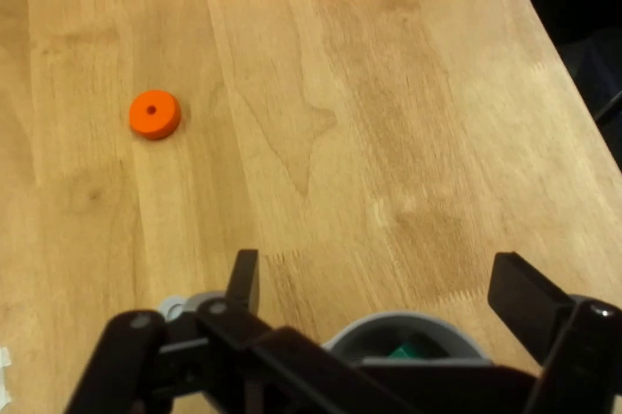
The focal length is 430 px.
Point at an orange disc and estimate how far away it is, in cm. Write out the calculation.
Location: (155, 108)
Endpoints: (129, 114), (180, 114)
Apparent size = 180 − 129 = 51 px
Physical size ≈ 3.8 cm
Distance = focal length × physical size / apparent size = 430 × 3.8 / 51 = 32.0 cm
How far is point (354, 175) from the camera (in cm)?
28.5
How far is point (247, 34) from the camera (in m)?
0.33
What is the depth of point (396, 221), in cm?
27.2
